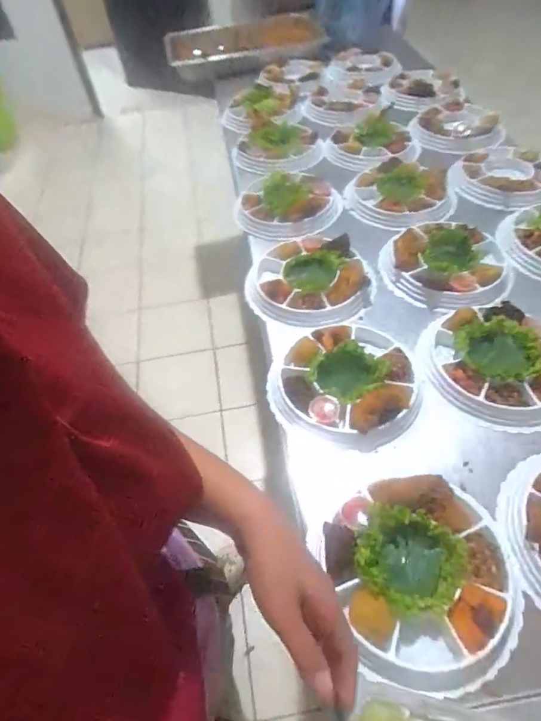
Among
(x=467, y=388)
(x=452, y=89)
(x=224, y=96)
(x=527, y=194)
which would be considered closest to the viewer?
(x=467, y=388)

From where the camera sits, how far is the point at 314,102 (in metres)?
1.302

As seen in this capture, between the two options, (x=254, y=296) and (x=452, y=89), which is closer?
(x=254, y=296)

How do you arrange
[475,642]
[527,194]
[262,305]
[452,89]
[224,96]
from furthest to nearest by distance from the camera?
[224,96] → [452,89] → [527,194] → [262,305] → [475,642]

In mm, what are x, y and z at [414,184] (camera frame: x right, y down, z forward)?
(306, -375, 969)

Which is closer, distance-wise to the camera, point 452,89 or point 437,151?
point 437,151

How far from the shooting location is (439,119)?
123.7 cm

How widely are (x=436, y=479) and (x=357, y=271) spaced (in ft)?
1.205

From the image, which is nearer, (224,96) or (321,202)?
(321,202)

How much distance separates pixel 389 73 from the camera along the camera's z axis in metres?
1.344

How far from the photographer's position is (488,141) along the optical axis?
1059mm

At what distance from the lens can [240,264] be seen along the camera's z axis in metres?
2.062

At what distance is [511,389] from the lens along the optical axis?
0.622m

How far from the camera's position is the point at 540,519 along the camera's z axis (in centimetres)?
50.6

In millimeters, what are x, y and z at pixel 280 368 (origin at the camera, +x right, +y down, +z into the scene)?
(15, 12, 674)

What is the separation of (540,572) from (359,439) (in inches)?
9.39

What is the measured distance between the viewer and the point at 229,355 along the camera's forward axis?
1862 mm

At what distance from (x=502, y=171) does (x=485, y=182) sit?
0.099 metres

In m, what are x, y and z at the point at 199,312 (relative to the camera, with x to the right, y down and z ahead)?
(-0.311, -0.211, 2.002)

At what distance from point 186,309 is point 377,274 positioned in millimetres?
1346

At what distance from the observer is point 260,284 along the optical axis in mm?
785

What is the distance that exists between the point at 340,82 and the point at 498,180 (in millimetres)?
675

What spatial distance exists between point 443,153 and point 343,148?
0.242 metres
